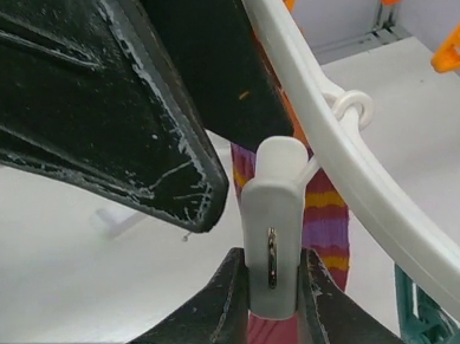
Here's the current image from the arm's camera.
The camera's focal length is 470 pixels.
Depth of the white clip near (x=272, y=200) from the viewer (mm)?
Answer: 111 mm or so.
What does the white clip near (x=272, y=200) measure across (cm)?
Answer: Approximately 1.5 cm.
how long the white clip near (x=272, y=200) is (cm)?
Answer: It's 5.2 cm long.
